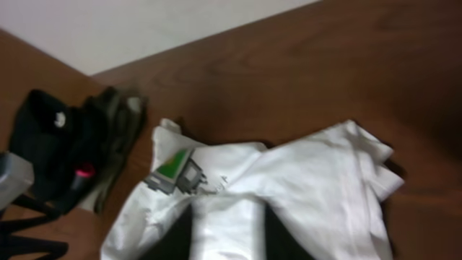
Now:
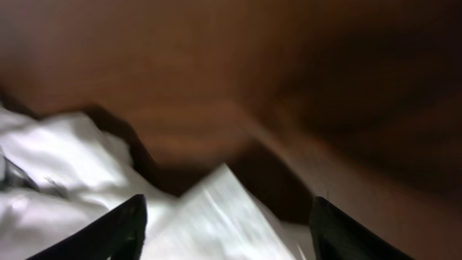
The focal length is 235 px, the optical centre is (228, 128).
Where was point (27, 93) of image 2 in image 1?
[198, 131]
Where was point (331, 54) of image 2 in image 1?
[413, 148]
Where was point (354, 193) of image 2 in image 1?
[423, 227]
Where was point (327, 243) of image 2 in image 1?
on the gripper
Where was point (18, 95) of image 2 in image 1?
[191, 131]
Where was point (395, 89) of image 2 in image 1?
[453, 173]
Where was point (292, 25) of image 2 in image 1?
[390, 129]
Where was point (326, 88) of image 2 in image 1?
[408, 165]
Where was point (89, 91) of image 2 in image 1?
[246, 138]
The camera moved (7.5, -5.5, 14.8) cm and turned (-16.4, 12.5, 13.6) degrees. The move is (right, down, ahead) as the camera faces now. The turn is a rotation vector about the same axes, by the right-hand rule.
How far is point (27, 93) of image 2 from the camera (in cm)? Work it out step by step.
In image 1: (198, 131)
Lens distortion: small
Without the rotation = (198, 131) rotated by (16.4, -12.5, -13.6) degrees = (135, 75)
Disparity in x = 135 - 27 = 108 px
Pixels from centre = 135 - 228 = -93 px
Depth = (focal length * move right - pixels from centre * move ahead) / disparity = (235 * 7.5 - (-93) * 14.8) / 108 = (1762.5 - (-1376.4)) / 108 = 3138.9 / 108 = 29.1 cm
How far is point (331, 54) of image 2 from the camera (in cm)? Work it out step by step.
In image 1: (413, 148)
Lens distortion: small
Without the rotation = (413, 148) rotated by (16.4, -12.5, -13.6) degrees = (339, 47)
Disparity in x = 339 - 331 = 8 px, too small to triangulate
Estimated depth: about 14.2 cm
